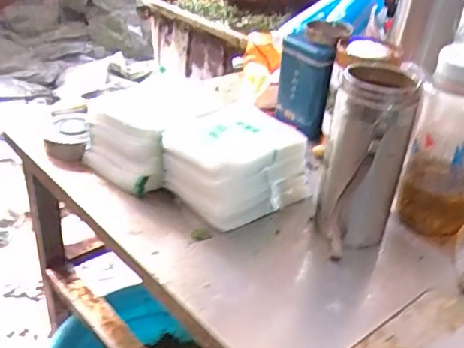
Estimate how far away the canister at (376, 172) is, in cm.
56.4
